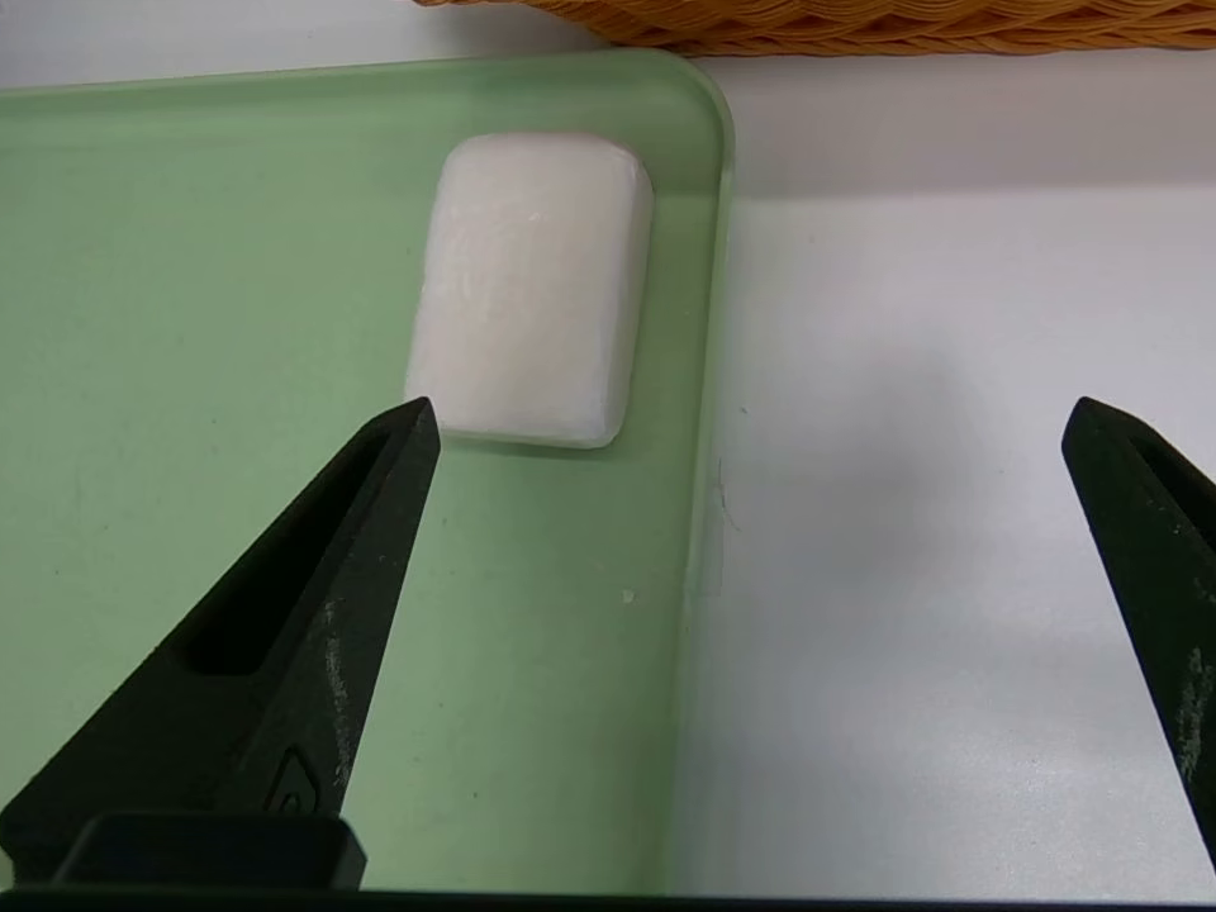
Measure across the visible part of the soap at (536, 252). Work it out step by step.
Real size ≈ 8.6 cm
Edge pixels: (509, 443), (553, 133)
Size in the image = √((553 - 509)² + (443 - 133)²) = 313 px
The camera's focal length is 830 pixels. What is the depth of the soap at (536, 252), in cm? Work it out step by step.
Depth = focal length × real size / size in the image = 830 × 8.6 / 313 = 22.8 cm
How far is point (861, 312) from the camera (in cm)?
23.5
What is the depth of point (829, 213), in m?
0.244
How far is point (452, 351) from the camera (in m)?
0.222
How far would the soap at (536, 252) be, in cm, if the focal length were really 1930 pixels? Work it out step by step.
Depth = focal length × real size / size in the image = 1930 × 8.6 / 313 = 53.0 cm
